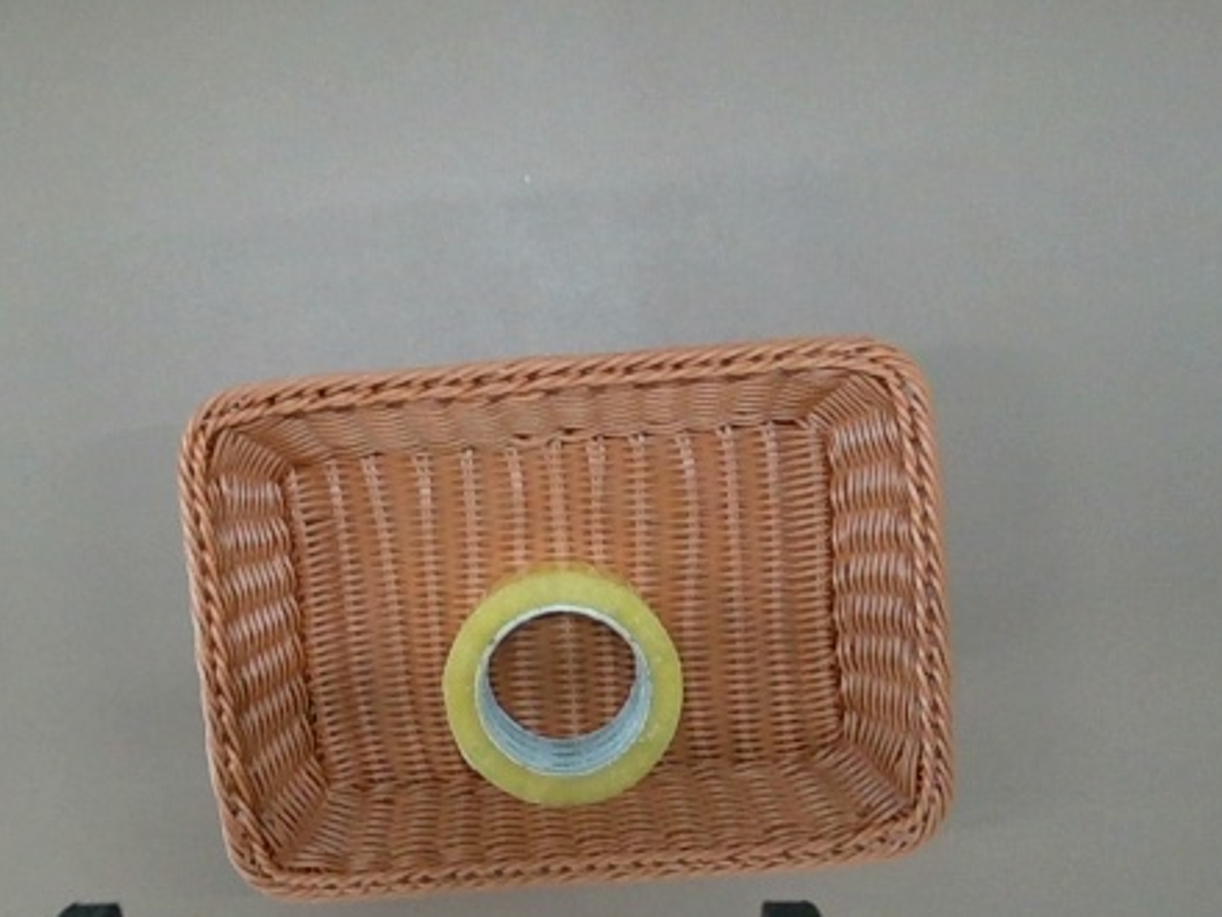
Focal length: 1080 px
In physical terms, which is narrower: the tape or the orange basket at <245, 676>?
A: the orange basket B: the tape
B
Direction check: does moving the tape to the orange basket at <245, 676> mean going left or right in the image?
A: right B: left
B
